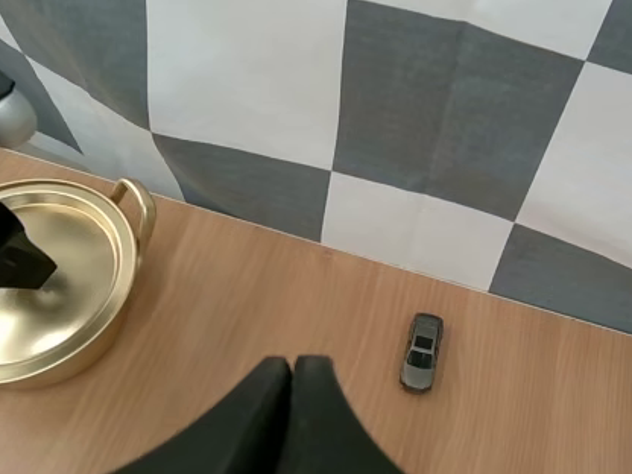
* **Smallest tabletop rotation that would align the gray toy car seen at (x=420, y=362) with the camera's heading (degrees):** 15
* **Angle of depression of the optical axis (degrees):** 57
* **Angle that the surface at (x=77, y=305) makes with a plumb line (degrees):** 86
